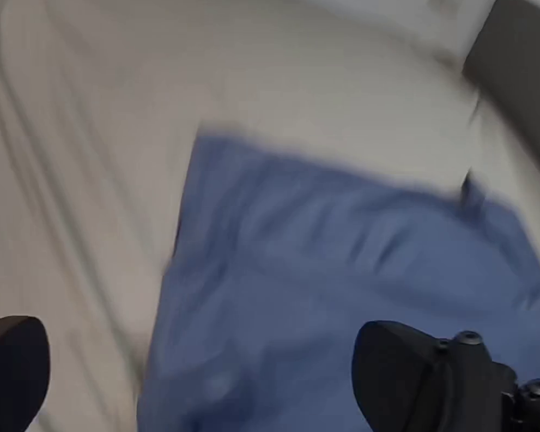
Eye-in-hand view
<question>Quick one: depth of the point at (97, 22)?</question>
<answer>525 millimetres</answer>
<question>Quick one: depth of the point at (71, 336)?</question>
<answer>208 millimetres</answer>
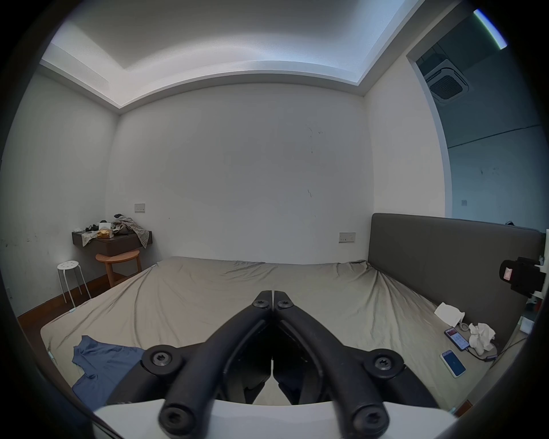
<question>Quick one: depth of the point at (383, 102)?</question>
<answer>1060 millimetres</answer>
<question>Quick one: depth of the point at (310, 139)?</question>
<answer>1392 millimetres</answer>
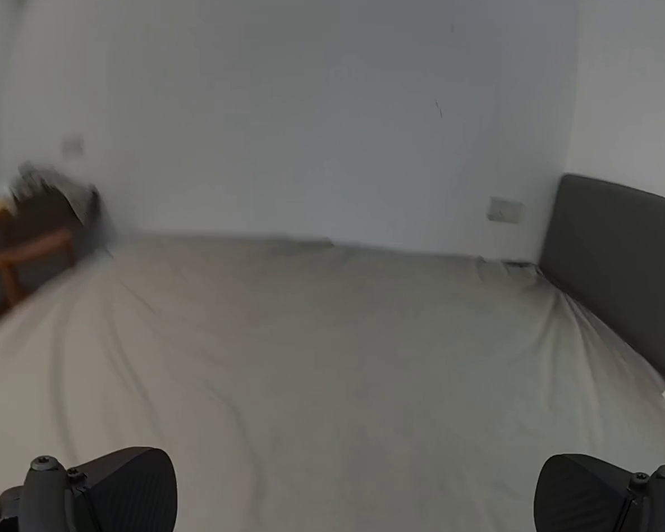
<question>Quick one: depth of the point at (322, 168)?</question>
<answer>1313 millimetres</answer>
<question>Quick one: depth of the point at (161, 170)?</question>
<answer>1328 millimetres</answer>
